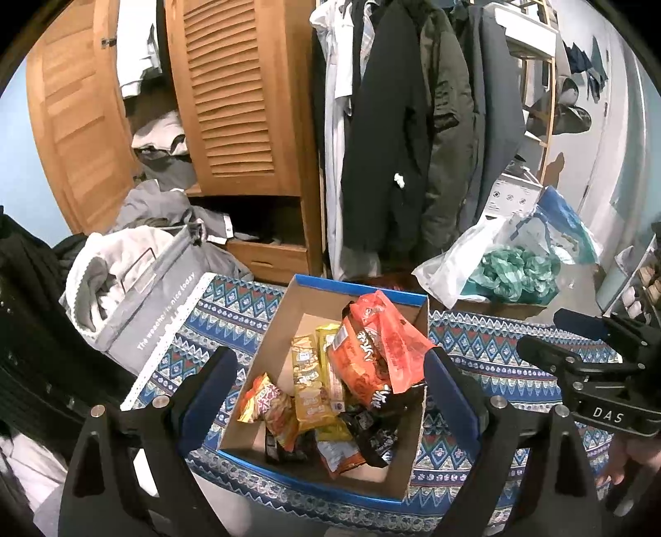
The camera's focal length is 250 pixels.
- the orange bag at 387,338 camera distance (mm): 282
- the spot at pixel 482,204 camera distance (mm): 526
- the cardboard box at 290,331 camera distance (mm): 448
- the spot at pixel 383,420 camera distance (mm): 288
- the louvered wooden wardrobe at 235,94 camera distance (mm): 521
- the spot at pixel 148,193 camera distance (mm): 646
